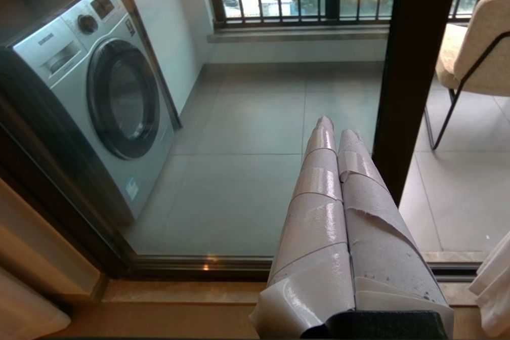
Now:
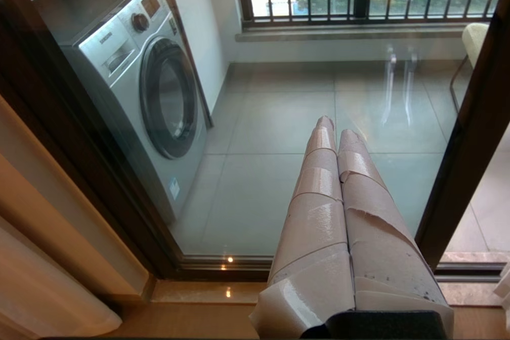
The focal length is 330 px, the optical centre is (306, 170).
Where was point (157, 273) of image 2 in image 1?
[109, 273]
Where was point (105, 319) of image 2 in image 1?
[52, 319]
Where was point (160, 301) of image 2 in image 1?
[111, 301]
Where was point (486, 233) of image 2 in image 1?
[445, 233]
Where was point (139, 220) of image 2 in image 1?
[80, 221]
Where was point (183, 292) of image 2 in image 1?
[136, 291]
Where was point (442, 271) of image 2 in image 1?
hidden
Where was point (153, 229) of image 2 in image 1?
[98, 230]
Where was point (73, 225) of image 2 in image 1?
[3, 226]
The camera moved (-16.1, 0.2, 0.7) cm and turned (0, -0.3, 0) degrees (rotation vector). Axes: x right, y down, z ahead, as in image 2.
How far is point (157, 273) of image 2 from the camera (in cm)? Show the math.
Same point in image 1: (109, 273)
Lens distortion: small
Without the rotation = (109, 273) rotated by (0, 0.3, 0) degrees = (111, 273)
Shift in x = 111 − 157 = -46 px
Pixels from centre = 111 − 306 = -195 px
Depth = (focal length × move right − pixels from centre × move ahead) / shift = (330 × (-16.1) − (-195) × 0.7) / (-46) = (-5313 − (-136.5)) / (-46) = -5176.5 / (-46) = 112.5 cm
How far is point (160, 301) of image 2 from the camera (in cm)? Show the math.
Same point in image 1: (111, 301)
Lens distortion: small
Without the rotation = (111, 301) rotated by (0, 0.3, 0) degrees = (113, 301)
Shift in x = 113 − 160 = -47 px
Pixels from centre = 113 − 306 = -193 px
Depth = (focal length × move right − pixels from centre × move ahead) / shift = (330 × (-16.1) − (-193) × 0.7) / (-47) = (-5313 − (-135.1)) / (-47) = -5177.9 / (-47) = 110.2 cm
